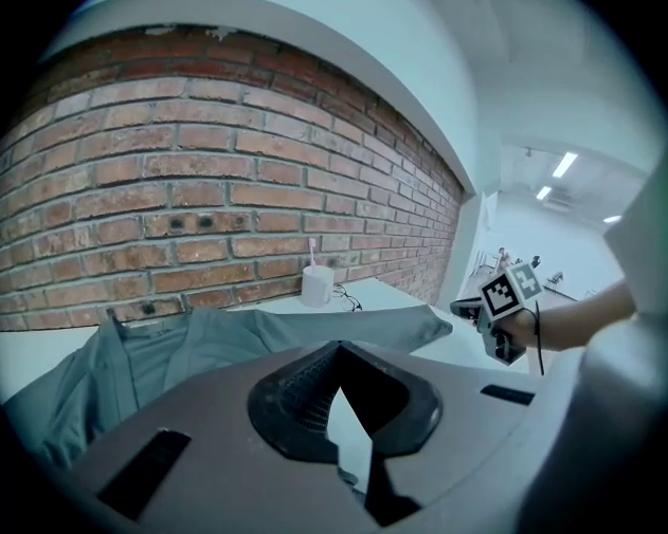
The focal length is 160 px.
Question: So how much further back is the spot at pixel 262,165 than the cloth at 208,347, then in meters? Reply in plain English.
Answer: Taking the cloth at 208,347 as the reference, the spot at pixel 262,165 is farther away by 0.069 metres.

Question: Depth of the spot at pixel 237,242 from the viewer in meters? Reply in plain English.
Answer: The z-distance from the camera to the spot at pixel 237,242 is 0.329 metres.

Question: Could you check which is nearer to the camera, the spot at pixel 392,212 or the spot at pixel 448,291? Reply in plain English.
Answer: In this photo, of the spot at pixel 392,212 and the spot at pixel 448,291, the one closer to the camera is the spot at pixel 392,212.

Question: Is the spot at pixel 363,125 nearer to the point the photo was taken from than the spot at pixel 366,333? Reply YES or NO.
Answer: NO

Question: Quick one: depth of the spot at pixel 426,191 in meters? Reply in plain English.
Answer: The range from the camera to the spot at pixel 426,191 is 0.754 metres.

